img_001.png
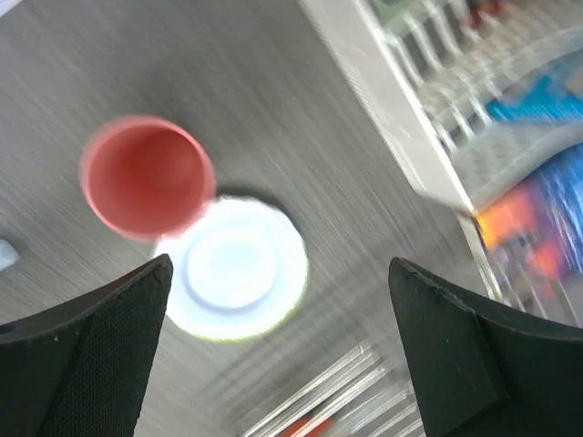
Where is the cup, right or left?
left

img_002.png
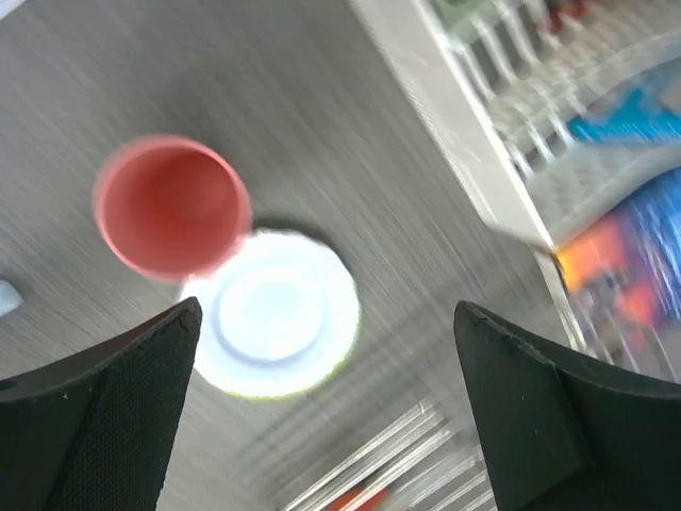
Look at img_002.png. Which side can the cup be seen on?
left

